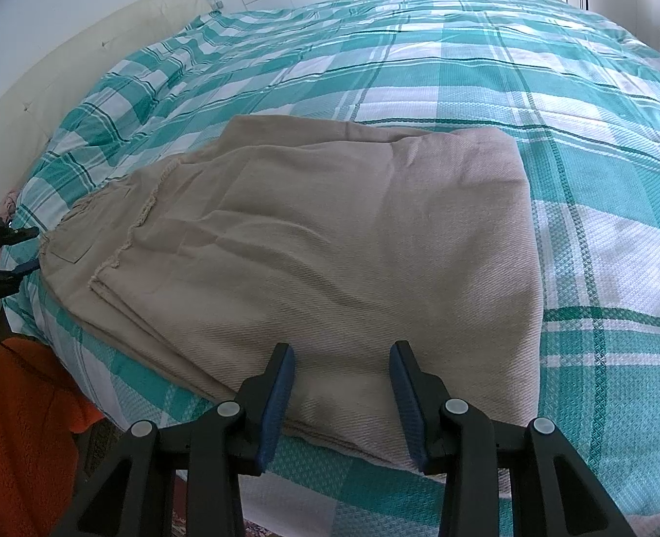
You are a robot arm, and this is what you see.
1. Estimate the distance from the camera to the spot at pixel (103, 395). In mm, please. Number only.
165
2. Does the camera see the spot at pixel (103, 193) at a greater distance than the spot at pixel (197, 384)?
yes
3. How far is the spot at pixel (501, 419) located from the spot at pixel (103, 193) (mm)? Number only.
531
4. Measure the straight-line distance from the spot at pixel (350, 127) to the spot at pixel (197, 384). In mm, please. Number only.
219
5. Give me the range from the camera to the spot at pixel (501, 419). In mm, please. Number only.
85
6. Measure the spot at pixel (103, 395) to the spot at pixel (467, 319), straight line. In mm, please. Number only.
247
